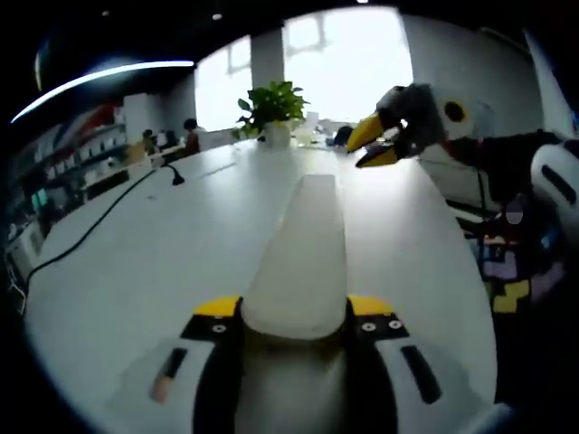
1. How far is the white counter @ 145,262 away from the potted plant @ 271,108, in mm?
Roughly 943 mm.
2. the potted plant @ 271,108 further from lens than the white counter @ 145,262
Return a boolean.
True
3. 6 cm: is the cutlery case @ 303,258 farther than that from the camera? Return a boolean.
True
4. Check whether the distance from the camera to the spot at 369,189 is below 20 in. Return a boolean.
True
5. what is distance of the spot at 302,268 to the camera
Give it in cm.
Roughly 11.1 cm.
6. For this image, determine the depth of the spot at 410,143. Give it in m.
Roughly 0.174 m.
